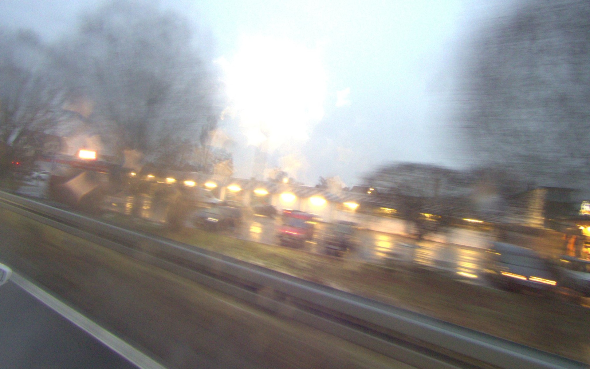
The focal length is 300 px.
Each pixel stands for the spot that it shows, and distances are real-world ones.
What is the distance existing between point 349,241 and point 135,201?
33.0 ft

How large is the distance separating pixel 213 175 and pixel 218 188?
2242 millimetres

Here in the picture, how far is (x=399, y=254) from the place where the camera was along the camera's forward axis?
16.9m

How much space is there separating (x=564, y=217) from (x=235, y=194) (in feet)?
160

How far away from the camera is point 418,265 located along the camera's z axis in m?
14.5

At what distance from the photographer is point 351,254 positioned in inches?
612

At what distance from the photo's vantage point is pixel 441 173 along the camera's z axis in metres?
12.5

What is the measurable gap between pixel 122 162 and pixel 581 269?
10478 millimetres

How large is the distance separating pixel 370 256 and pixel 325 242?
294 cm

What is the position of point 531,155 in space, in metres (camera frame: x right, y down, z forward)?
(4.05, -0.62, 5.22)

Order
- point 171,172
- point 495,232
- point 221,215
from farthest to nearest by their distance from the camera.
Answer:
point 221,215, point 495,232, point 171,172

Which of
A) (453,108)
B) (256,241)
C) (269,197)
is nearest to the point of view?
(453,108)

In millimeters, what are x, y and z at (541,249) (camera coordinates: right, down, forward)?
(3497, 775, 4320)

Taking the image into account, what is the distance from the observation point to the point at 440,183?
11724mm

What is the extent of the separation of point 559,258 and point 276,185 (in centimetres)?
4369

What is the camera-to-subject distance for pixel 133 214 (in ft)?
32.2

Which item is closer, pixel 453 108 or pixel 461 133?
pixel 453 108

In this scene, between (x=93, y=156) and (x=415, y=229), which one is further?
(x=415, y=229)

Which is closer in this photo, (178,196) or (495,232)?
(495,232)

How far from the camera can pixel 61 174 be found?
19962mm

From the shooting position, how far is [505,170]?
14.3ft

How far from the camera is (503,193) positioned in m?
4.42

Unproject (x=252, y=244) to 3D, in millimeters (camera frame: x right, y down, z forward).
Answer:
(-2298, 2566, 15747)
